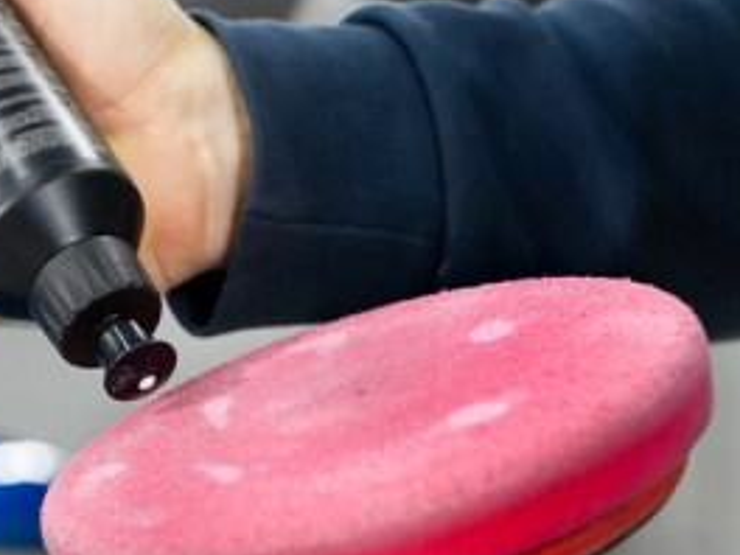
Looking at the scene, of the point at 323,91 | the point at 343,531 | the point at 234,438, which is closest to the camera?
the point at 343,531

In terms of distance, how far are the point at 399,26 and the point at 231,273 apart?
0.16 meters

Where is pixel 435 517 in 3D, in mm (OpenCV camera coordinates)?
(21, 75, 632)

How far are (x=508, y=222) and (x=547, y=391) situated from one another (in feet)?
1.28

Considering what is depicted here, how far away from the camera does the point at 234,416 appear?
0.80m

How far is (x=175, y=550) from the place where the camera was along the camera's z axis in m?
0.66

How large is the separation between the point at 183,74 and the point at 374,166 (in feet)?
0.48

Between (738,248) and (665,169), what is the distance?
0.06m

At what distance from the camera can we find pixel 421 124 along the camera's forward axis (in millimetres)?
1040

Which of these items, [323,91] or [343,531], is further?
[323,91]

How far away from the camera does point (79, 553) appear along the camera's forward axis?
70 centimetres

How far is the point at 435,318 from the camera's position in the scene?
831 mm

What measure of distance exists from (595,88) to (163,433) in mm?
392

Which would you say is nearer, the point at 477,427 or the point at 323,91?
the point at 477,427

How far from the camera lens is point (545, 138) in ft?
3.51

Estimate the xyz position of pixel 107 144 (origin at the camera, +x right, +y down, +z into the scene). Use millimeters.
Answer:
(-135, -69, 1028)

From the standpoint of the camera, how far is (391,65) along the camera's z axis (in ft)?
3.42

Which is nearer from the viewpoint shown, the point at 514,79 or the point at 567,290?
the point at 567,290

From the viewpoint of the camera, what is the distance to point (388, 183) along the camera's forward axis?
102cm

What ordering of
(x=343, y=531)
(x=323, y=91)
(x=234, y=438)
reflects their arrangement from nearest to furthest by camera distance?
(x=343, y=531), (x=234, y=438), (x=323, y=91)

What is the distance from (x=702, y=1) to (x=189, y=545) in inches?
23.3

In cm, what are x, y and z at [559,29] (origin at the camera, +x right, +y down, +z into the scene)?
(10, -13, 110)

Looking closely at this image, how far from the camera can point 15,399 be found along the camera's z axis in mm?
8301
